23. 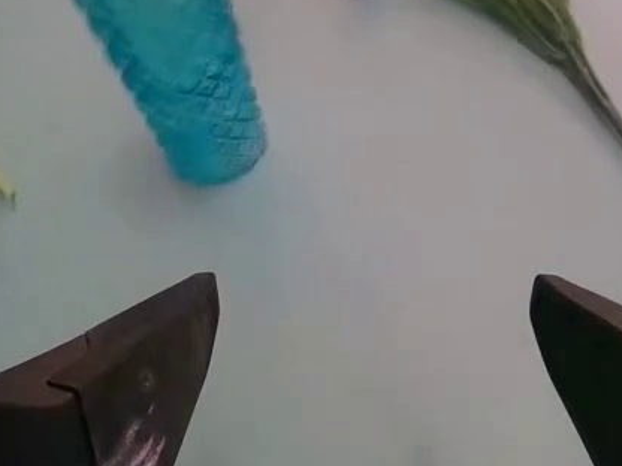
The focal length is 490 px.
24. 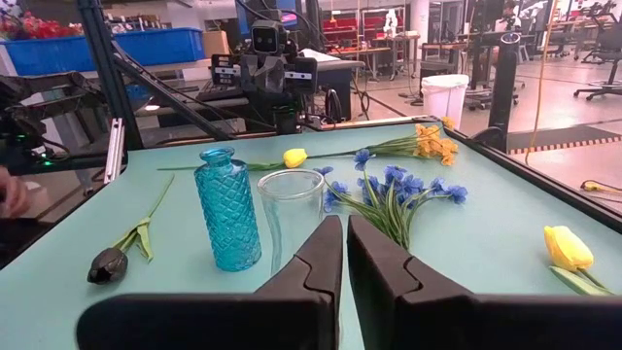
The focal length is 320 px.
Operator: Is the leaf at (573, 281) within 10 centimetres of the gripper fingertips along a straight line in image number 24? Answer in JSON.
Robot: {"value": false}
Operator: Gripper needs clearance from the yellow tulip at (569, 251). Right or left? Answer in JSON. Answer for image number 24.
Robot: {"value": "left"}
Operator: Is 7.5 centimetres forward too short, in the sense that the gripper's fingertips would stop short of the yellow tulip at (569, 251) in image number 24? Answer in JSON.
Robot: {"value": true}
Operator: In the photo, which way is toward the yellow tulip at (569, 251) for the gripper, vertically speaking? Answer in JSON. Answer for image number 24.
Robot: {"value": "down"}
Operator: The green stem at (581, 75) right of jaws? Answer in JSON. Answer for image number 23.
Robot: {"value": true}
